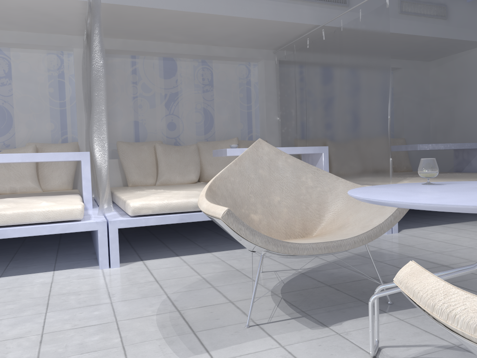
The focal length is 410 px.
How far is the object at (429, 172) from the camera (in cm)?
145.0
